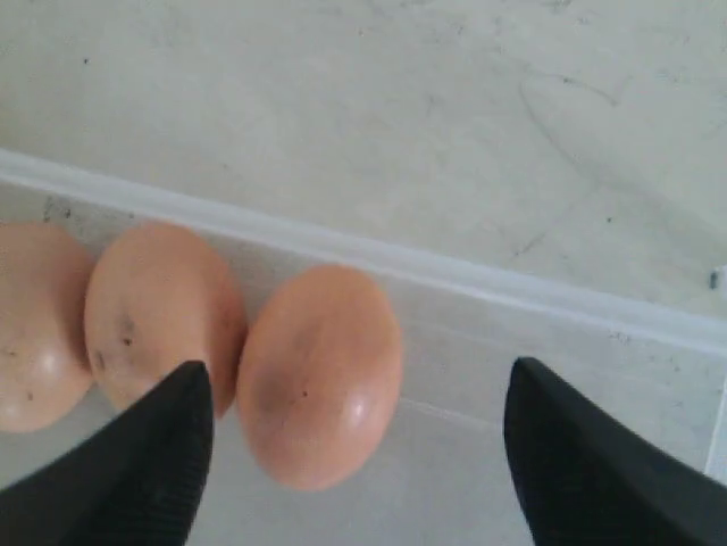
distance from fingertips to the end egg at (320, 377)?
[a] 1.3 centimetres [b] 2.5 centimetres
-> a
